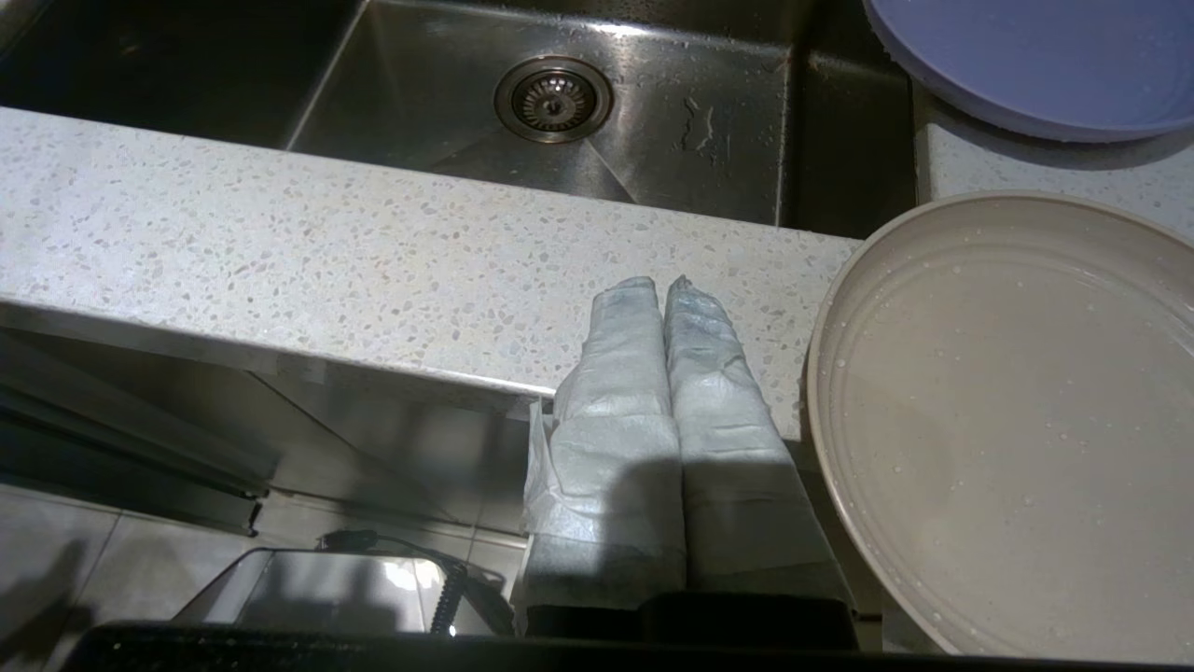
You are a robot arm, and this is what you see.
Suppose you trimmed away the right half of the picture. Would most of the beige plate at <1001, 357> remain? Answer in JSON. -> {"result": "no"}
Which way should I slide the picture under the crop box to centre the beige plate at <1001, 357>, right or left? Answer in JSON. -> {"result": "left"}
